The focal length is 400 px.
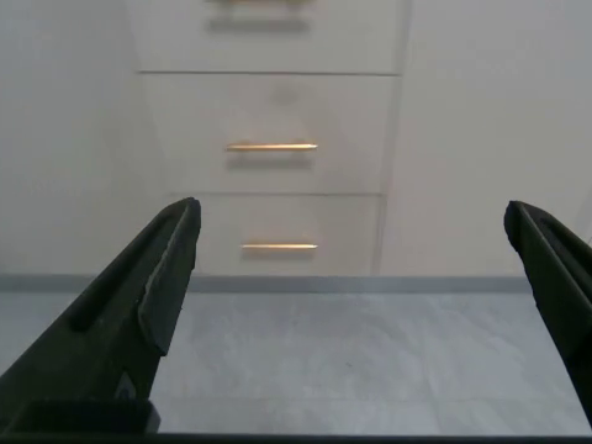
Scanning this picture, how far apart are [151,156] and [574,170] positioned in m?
0.789

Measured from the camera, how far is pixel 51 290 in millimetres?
994

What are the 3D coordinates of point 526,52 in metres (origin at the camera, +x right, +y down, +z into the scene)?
(0.357, -0.264, 0.596)

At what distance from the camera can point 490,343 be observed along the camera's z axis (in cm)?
79.2

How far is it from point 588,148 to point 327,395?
0.673m

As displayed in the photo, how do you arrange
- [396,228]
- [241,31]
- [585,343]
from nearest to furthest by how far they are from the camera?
[585,343] → [241,31] → [396,228]

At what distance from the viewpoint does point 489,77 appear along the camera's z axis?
623mm

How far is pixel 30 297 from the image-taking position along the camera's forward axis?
0.988m

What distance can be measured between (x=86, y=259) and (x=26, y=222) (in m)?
0.136

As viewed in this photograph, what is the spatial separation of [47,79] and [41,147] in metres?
0.138

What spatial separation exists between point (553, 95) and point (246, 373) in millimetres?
749

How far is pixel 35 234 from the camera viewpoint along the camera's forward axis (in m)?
0.888

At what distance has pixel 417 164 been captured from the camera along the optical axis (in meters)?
0.729

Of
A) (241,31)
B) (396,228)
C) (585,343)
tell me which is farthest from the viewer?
(396,228)

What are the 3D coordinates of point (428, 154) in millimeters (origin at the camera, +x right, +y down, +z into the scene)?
(240, -123, 715)

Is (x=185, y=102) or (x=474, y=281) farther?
(x=474, y=281)

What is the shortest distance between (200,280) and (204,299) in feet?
0.158

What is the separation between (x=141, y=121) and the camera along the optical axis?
685 millimetres

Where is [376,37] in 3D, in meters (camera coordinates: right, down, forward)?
(0.120, -0.274, 0.588)

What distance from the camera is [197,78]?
635 mm

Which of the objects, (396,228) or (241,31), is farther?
(396,228)

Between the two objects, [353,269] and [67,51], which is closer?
[67,51]

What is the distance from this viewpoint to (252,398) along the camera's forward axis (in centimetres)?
77.1
